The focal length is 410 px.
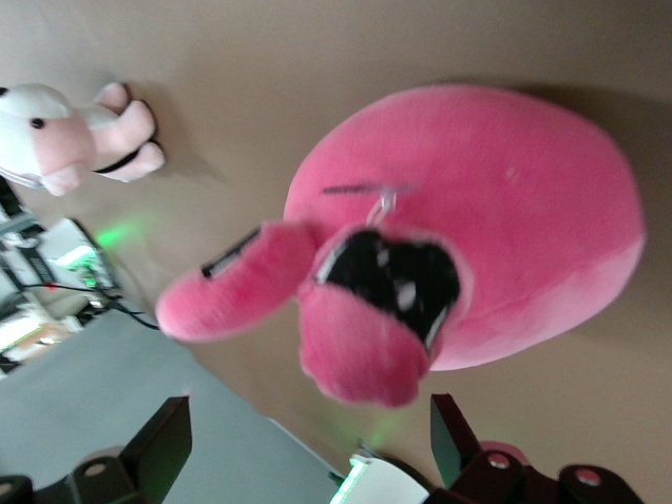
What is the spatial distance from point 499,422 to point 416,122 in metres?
0.318

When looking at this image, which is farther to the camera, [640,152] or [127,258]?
[127,258]

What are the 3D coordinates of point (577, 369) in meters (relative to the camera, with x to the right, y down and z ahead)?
(0.175, 0.085, 0.293)

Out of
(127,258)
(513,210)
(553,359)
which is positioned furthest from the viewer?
(127,258)

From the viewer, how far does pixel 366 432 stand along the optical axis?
58.6cm

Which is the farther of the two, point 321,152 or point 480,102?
point 321,152

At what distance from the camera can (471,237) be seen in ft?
0.510

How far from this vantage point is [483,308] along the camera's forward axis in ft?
0.521

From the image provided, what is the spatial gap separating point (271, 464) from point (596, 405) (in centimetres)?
80.2

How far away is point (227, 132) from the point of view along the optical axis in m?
0.425

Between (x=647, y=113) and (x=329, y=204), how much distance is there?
0.158 m

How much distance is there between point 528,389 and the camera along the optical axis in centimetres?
33.4

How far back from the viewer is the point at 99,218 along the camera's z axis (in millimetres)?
936

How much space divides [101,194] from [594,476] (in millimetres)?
929

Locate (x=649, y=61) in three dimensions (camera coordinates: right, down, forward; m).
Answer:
(0.141, -0.086, 0.182)

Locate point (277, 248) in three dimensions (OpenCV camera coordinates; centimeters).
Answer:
(-2.4, -0.2, 16.7)

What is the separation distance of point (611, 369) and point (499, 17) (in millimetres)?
236

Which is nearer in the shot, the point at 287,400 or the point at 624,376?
the point at 624,376

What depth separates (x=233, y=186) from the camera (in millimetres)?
472

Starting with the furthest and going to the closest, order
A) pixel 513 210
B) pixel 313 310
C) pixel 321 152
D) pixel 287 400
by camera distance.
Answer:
1. pixel 287 400
2. pixel 321 152
3. pixel 513 210
4. pixel 313 310

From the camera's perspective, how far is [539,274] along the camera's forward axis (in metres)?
0.159

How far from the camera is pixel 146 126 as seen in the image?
0.501 meters
